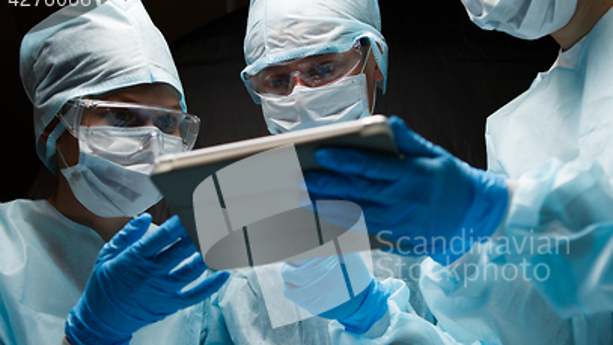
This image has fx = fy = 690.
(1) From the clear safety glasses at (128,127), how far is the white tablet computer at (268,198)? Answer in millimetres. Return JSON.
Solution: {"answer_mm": 281}
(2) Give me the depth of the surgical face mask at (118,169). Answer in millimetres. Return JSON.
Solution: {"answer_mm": 806}
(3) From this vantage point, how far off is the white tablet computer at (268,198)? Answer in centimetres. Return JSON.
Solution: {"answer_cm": 65.2}
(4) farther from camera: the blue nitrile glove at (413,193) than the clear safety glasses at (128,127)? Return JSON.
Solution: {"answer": false}
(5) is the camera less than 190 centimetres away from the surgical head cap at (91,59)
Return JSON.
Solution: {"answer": true}
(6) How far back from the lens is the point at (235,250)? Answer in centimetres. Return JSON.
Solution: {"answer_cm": 69.2}
